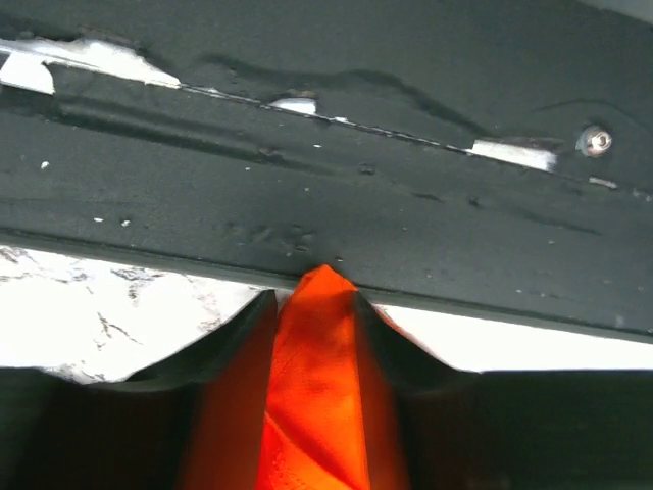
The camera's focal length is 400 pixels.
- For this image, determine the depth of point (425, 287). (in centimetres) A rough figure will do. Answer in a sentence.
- Point (425, 287) sits 16 centimetres from the camera.
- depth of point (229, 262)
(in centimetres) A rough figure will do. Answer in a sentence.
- The distance between the lens and point (229, 262) is 15 centimetres.
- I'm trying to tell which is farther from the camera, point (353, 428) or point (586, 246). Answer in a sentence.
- Of point (353, 428) and point (586, 246), the camera is farther from point (586, 246).
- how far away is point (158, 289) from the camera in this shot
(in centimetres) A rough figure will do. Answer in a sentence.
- The image puts point (158, 289) at a depth of 15 centimetres.
